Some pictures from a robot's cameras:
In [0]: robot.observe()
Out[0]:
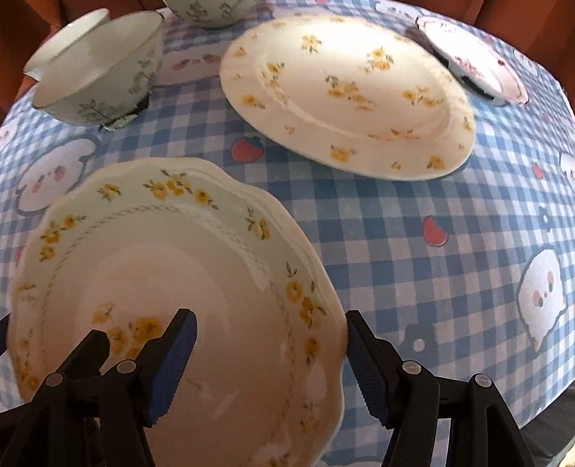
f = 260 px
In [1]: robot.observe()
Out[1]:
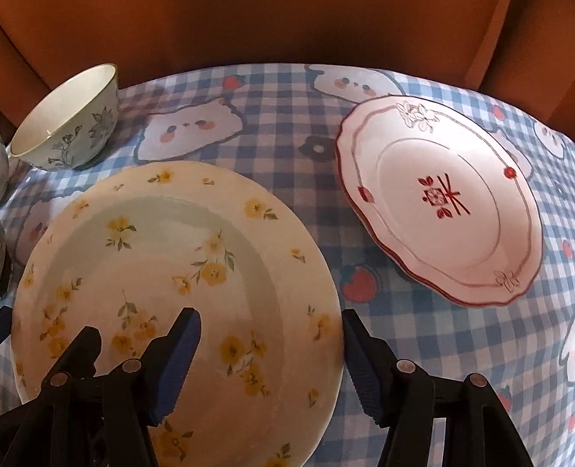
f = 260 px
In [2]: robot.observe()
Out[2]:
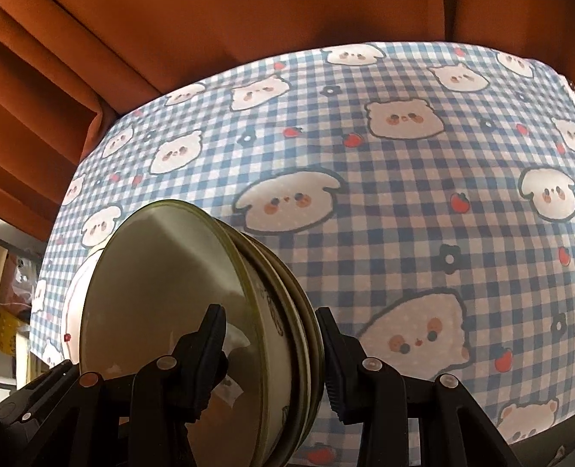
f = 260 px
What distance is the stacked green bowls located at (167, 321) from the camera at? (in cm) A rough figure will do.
Maybe 13 centimeters.
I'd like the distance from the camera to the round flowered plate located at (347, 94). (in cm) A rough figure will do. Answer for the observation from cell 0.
Estimated at 19 centimeters.
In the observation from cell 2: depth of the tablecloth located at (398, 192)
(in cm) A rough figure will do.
Depth: 25 centimeters.
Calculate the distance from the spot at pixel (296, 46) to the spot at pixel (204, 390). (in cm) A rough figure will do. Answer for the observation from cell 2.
52 centimeters
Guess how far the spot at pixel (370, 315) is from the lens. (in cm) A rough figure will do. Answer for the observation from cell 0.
About 15 centimeters from the camera.
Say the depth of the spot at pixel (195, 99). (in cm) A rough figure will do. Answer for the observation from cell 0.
Close to 20 centimeters.
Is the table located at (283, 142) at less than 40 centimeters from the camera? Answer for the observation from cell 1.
yes
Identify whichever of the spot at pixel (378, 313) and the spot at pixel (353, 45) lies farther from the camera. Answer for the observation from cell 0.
The spot at pixel (353, 45) is the farther one.
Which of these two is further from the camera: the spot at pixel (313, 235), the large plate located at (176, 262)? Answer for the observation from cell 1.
The spot at pixel (313, 235) is deeper.
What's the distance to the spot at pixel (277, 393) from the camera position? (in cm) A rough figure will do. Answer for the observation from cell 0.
That's 11 centimeters.
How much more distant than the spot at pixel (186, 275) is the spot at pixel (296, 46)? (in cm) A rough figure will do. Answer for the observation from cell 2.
28 centimeters behind.
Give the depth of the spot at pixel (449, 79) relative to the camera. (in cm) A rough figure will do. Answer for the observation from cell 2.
30 centimeters or so.
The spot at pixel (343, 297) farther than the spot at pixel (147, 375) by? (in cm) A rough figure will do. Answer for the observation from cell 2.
17 centimeters more distance.
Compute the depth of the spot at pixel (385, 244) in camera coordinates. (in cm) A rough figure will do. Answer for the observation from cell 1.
Depth: 12 centimeters.
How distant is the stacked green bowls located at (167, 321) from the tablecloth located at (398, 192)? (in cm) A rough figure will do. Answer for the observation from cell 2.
24 centimeters or so.
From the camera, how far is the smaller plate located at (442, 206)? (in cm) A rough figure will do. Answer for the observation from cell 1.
Estimated at 17 centimeters.
